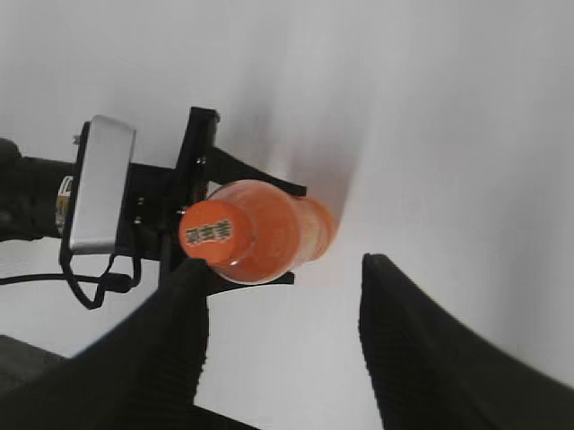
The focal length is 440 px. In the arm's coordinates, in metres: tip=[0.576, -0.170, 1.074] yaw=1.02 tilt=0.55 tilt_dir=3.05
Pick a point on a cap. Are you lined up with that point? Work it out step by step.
Cap: pixel (216, 230)
Going straight down, the gripper lands at: (363, 242)
Error right in the image ~ -0.049 m
Error up in the image ~ 0.016 m
Image right, in the arm's axes = (cos(yaw), sin(yaw)) = (cos(1.02), sin(1.02)) = (0.523, 0.852)
Image up, in the arm's axes = (-sin(yaw), cos(yaw)) = (-0.852, 0.523)
Move = error right * image right + error up * image up = -0.049 * (0.523, 0.852) + 0.016 * (-0.852, 0.523) = (-0.039, -0.033) m
Target = tip + move = (0.576, -0.170) + (-0.039, -0.033) = (0.537, -0.203) m
Length of the move = sqrt((-0.039)**2 + (-0.033)**2) = 0.051 m
Lined up (within 0.02 m)? 0.051 >= 0.02, so no
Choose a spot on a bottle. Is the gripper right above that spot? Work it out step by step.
Bottle: pixel (254, 232)
Going straight down, the gripper lands at: (363, 242)
Error right in the image ~ -0.037 m
Error up in the image ~ 0.014 m
Image right, in the arm's axes = (cos(yaw), sin(yaw)) = (cos(1.02), sin(1.02)) = (0.523, 0.852)
Image up, in the arm's axes = (-sin(yaw), cos(yaw)) = (-0.852, 0.523)
Move = error right * image right + error up * image up = -0.037 * (0.523, 0.852) + 0.014 * (-0.852, 0.523) = (-0.031, -0.024) m
Target = tip + move = (0.576, -0.170) + (-0.031, -0.024) = (0.545, -0.194) m
Length of the move = sqrt((-0.031)**2 + (-0.024)**2) = 0.039 m
Lined up (within 0.02 m)? 0.039 >= 0.02, so no
